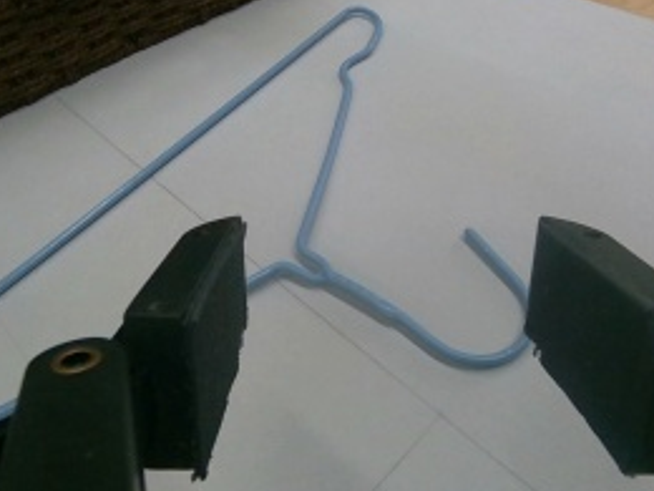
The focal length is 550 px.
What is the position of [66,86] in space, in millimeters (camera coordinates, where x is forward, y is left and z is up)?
(337, 161, 98)

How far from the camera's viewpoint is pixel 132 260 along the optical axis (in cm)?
24.5

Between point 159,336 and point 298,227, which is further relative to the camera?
point 298,227

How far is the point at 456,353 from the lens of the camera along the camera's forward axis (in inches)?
7.90

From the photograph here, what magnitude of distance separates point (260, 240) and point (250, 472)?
3.95 inches

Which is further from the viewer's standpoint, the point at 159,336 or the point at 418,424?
the point at 418,424

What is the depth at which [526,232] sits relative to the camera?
0.779 feet

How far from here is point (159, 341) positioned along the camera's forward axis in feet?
0.238

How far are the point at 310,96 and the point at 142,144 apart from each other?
0.319 ft

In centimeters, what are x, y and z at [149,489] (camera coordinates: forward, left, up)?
(18.2, 5.8, -8.0)

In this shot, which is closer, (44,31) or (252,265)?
(252,265)

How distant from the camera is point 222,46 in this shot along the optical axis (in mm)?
355

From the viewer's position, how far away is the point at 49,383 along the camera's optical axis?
0.213 ft

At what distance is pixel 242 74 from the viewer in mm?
333

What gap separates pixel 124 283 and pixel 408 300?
0.121 metres

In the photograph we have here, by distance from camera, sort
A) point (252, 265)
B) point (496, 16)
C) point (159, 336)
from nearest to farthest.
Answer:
1. point (159, 336)
2. point (252, 265)
3. point (496, 16)

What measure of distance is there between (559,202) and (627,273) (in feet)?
0.591

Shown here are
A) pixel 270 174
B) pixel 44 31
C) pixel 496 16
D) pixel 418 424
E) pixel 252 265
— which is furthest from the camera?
pixel 496 16

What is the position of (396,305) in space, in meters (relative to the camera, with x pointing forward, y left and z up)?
(0.219, -0.028, -0.024)

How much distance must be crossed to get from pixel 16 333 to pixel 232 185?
0.371 ft

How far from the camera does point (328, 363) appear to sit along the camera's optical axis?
20.6 cm

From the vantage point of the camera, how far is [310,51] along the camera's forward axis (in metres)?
0.344

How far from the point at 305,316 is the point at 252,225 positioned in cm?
5.6
